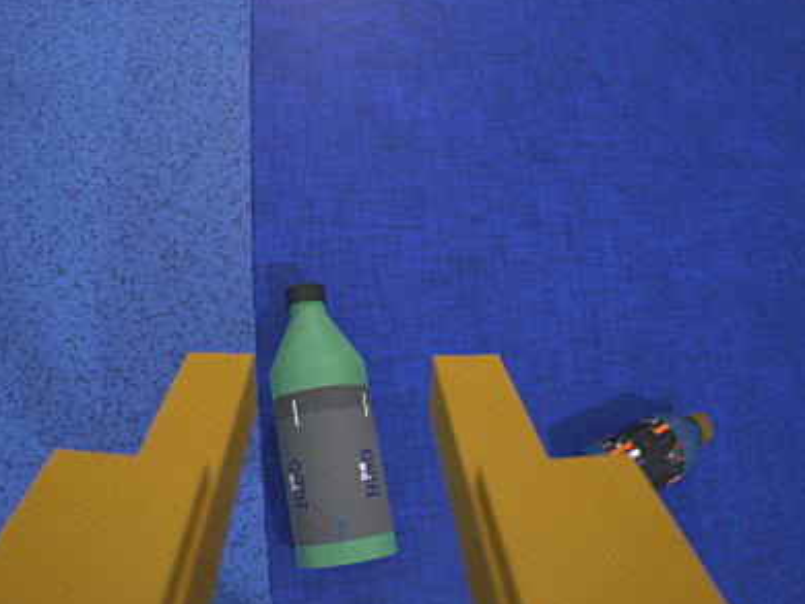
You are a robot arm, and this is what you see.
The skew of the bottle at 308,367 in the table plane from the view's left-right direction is 79°.
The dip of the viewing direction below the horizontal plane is 67°.
